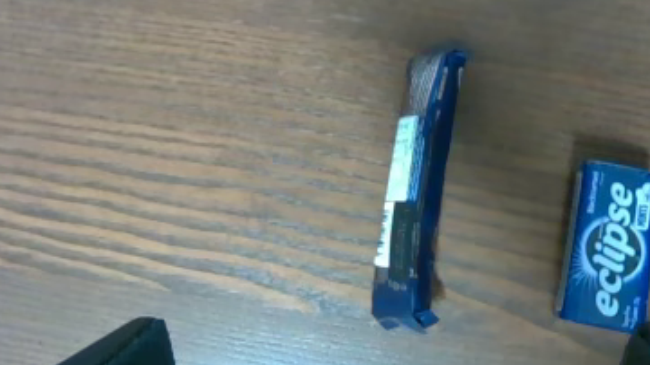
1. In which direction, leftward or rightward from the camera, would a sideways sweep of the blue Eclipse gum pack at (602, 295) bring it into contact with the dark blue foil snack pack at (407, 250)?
Leftward
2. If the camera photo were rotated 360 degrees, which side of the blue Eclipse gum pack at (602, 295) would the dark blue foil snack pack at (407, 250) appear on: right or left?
Left
